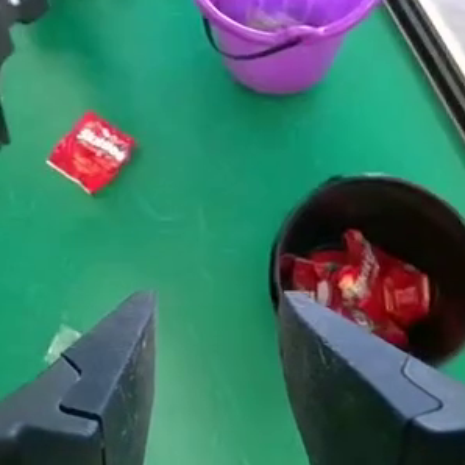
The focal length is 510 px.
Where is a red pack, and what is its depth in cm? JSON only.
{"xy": [88, 156], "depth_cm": 52.9}
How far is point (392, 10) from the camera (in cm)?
55.0
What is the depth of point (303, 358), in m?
0.09
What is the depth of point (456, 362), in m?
0.44
